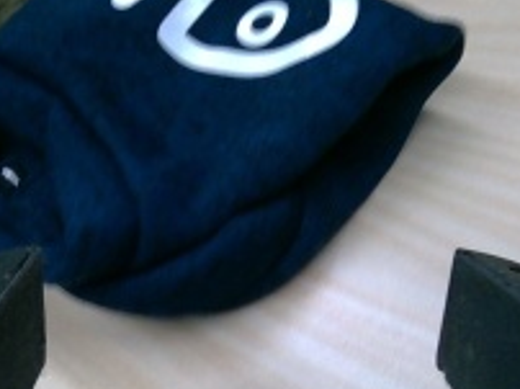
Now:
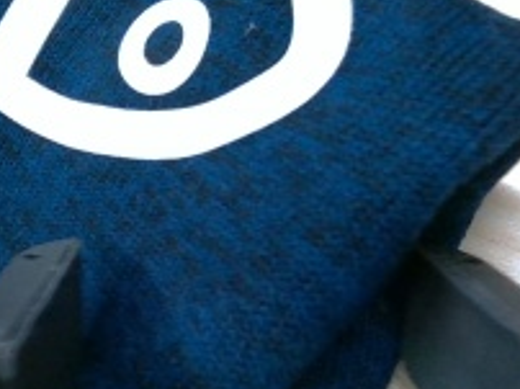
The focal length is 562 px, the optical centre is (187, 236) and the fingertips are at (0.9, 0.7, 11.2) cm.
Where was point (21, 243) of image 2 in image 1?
[170, 118]
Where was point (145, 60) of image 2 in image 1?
[252, 28]
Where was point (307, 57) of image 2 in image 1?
[337, 26]
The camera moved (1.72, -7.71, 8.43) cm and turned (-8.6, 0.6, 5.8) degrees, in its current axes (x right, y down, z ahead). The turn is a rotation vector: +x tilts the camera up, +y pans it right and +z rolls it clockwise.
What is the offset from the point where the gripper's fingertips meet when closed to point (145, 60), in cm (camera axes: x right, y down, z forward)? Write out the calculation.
In image 1: (252, 28)
Lens distortion: small
Corrected for the turn = (252, 28) rotated by (8.6, -0.6, -5.8) degrees = (223, -80)
Parallax in y = -80 - 60 = -140 px
Pixels from centre = -80 - 236 = -316 px
Depth = (focal length · move down - pixels from centre · move ahead) / parallax = (562 · (-7.71) - (-316) · 8.43) / (-140) = (-4333.02 - (-2663.88)) / (-140) = -1669.14 / (-140) = 11.9 cm
Right of the camera = (x - centre x) · depth / focal length = (145 - 187) · 11.9 / 562 = -0.9 cm
Down from the camera = (y - centre y) · depth / focal length = (60 - 236) · 11.9 / 562 = -3.7 cm
From the fingertips = (right, down, depth) - fingertips = (-0.9, -3.7, 11.9) - (0.9, 0.7, 11.2) = (-1.8, -4.4, 0.7) cm
Between the fingers? no
